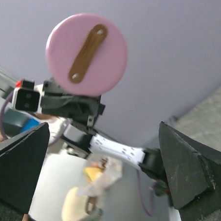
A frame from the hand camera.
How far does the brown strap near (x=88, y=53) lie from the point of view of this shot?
approximately 24.1 centimeters
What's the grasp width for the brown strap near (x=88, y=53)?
approximately 1.8 centimeters
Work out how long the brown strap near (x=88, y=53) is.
approximately 8.3 centimeters
